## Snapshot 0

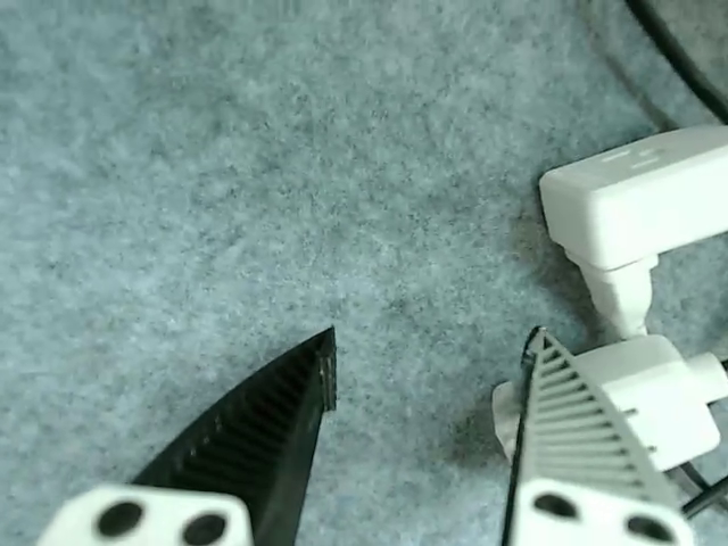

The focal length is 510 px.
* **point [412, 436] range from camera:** 14.6 cm
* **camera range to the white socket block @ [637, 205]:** 11.3 cm
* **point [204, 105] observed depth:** 12.2 cm
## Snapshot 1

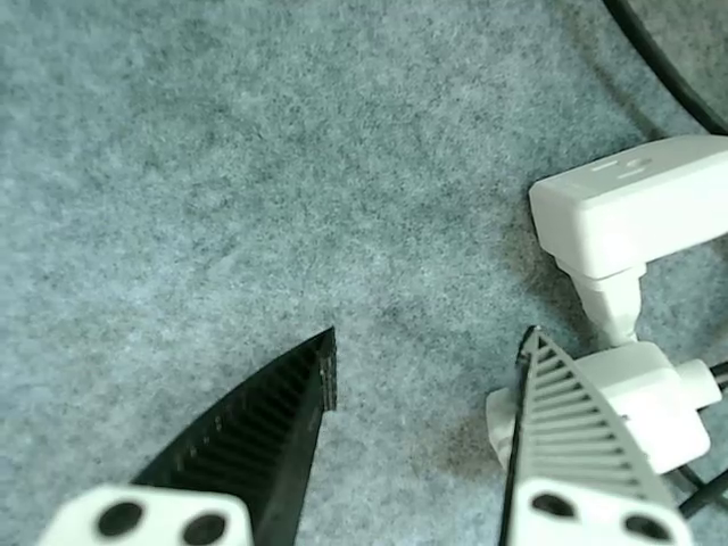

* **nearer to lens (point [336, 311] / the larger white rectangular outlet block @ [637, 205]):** The larger white rectangular outlet block @ [637, 205]
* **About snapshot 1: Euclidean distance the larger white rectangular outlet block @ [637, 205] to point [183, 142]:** 10.6 cm
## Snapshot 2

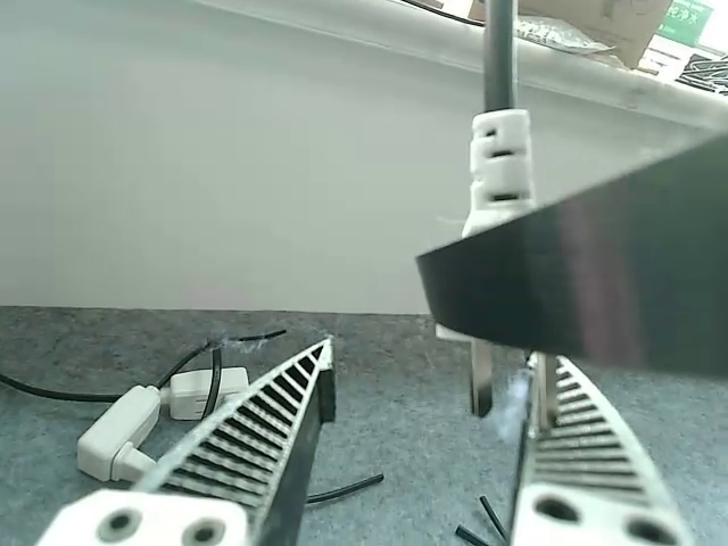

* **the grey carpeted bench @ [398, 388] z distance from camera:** 43.6 cm
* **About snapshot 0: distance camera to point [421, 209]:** 13.5 cm
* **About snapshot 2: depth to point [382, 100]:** 39.7 cm
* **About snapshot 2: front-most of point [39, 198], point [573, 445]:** Point [573, 445]
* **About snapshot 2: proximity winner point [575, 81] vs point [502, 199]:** Point [502, 199]
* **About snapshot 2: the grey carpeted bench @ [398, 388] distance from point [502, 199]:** 35.9 cm
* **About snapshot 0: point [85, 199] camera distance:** 12.2 cm
